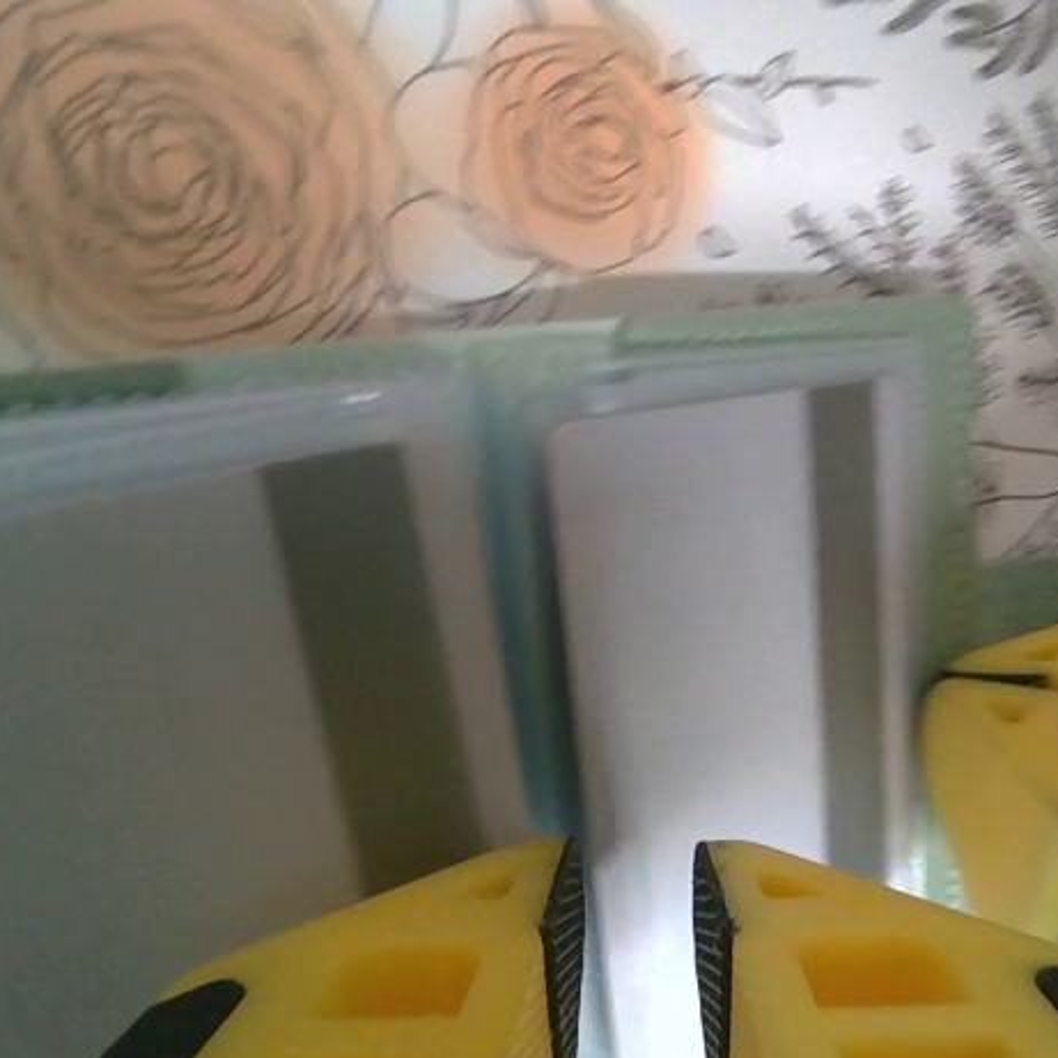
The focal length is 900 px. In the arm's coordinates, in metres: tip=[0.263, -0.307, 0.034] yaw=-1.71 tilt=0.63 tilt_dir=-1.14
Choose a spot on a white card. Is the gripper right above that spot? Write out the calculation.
White card: at (685, 643)
Where the gripper would land: (595, 845)
Gap right in the picture ≈ 0.012 m
Gap up in the picture ≈ 0.022 m
Picture right, in the arm's axes = (cos(yaw), sin(yaw)) = (cos(-1.71), sin(-1.71)) = (-0.139, -0.990)
Picture up, in the arm's axes = (-sin(yaw), cos(yaw)) = (0.990, -0.139)
Move = gap right × picture right + gap up × picture up = 0.012 × (-0.139, -0.990) + 0.022 × (0.990, -0.139) = (0.020, -0.015) m
Goal = tip + move = (0.263, -0.307) + (0.020, -0.015) = (0.283, -0.322) m
Length of the move = √(0.020² + (-0.015)²) = 0.025 m
Lined up (within 0.02 m)? 0.025 ≥ 0.02, so no
